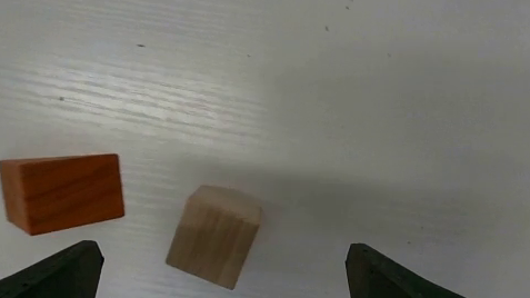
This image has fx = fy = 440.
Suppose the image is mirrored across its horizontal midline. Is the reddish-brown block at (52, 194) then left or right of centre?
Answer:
Left
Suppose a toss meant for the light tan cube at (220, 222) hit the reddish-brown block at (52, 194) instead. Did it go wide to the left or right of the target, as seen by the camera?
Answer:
Left
